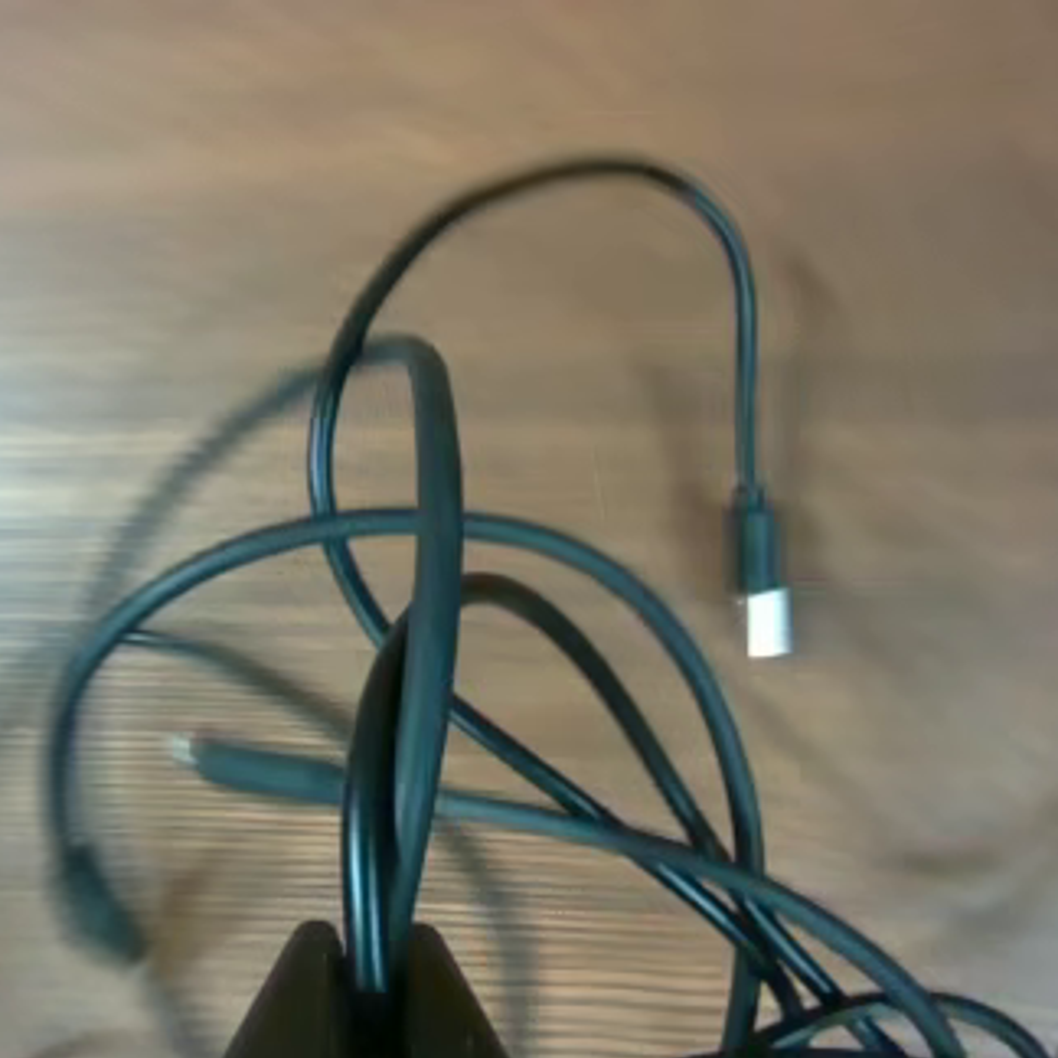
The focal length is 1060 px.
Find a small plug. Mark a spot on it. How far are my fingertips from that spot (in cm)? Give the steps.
Where the fingertips would meet: pixel (369, 974), depth ≈ 9.5 cm
Small plug: pixel (755, 533), depth ≈ 21.1 cm
Ahead = object depth − fingertip depth = 21.1 − 9.5 = 11.6 cm
Right of the fingertips ≈ 7.7 cm
Down from the fingertips ≈ -4.5 cm
Straight-line distance = √(ahead² + right² + down²) = √(11.6² + 7.7² + (-4.5)²) = 14.6 cm
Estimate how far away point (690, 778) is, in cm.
21.0
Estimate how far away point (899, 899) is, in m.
0.20
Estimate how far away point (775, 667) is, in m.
0.21
